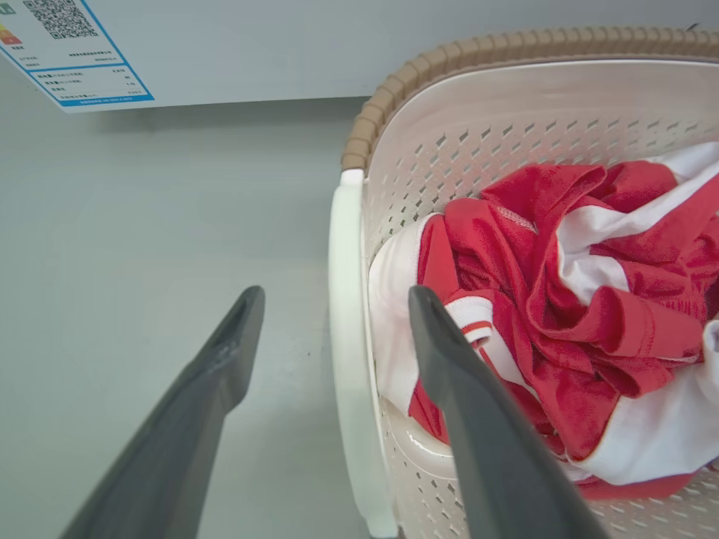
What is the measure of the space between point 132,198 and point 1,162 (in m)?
0.122

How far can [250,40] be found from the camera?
0.226 m

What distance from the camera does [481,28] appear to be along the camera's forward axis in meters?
0.231

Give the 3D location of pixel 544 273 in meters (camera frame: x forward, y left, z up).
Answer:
(0.208, -0.102, -0.003)

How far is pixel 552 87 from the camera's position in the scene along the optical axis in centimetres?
18.5

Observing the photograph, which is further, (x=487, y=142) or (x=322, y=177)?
(x=322, y=177)

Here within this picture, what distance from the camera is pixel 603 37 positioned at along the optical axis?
161mm

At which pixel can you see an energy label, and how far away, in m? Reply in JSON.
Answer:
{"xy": [58, 45], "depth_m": 0.209}

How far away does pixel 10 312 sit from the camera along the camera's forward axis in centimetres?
26.3

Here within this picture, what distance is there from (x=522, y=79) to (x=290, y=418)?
0.252 metres

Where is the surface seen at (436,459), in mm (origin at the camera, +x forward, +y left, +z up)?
(220, -47, -116)

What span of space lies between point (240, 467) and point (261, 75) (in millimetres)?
282

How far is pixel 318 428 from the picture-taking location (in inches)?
10.46

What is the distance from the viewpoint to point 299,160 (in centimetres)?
30.7

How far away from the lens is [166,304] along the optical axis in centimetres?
27.7

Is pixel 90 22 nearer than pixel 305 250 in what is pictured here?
Yes

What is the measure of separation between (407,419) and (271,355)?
0.111 metres
